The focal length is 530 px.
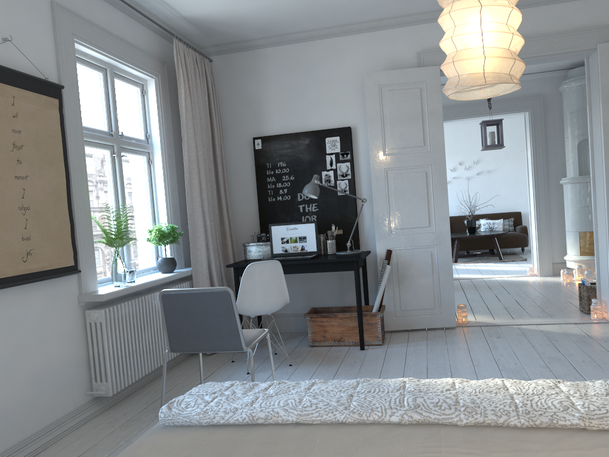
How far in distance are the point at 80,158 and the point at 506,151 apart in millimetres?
9819

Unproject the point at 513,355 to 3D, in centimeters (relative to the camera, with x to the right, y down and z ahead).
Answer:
(152, 92, 382)

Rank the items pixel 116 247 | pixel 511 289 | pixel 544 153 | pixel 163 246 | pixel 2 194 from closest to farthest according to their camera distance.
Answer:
pixel 2 194 < pixel 116 247 < pixel 163 246 < pixel 511 289 < pixel 544 153

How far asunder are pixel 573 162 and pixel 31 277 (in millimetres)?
6547

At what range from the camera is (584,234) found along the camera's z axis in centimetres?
682

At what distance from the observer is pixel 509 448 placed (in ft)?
4.04

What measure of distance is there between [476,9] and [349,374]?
2487mm

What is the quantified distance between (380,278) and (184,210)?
1848mm

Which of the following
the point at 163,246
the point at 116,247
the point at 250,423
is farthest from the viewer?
the point at 163,246

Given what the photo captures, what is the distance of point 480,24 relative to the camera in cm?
210

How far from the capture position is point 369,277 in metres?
4.98

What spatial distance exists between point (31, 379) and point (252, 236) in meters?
2.46

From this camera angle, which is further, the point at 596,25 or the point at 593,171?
the point at 593,171

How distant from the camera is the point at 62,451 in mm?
2748

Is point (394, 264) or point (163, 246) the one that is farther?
point (394, 264)

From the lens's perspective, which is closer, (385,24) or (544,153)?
(385,24)

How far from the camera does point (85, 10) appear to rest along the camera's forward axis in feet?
11.6

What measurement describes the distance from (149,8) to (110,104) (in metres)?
0.86

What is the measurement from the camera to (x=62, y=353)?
307 cm

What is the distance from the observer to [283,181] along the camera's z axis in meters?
5.06

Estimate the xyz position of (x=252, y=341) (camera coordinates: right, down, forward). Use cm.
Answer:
(-30, 64, 299)

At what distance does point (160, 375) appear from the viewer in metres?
4.01

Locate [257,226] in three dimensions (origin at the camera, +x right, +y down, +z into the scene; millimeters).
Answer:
(-460, -23, 5203)
